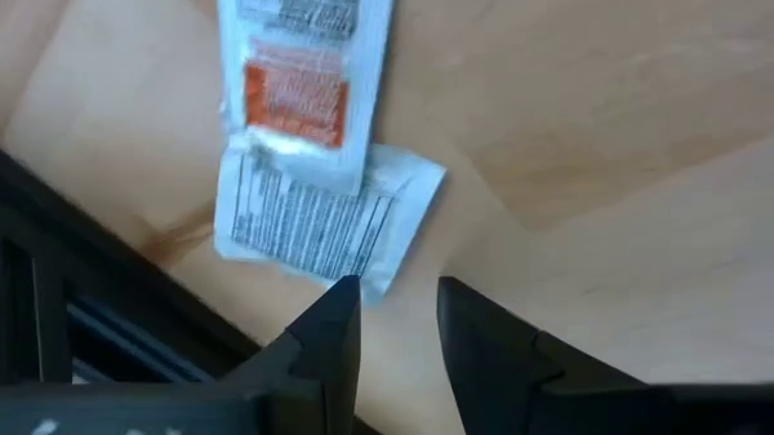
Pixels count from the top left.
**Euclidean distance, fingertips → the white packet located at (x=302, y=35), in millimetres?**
67

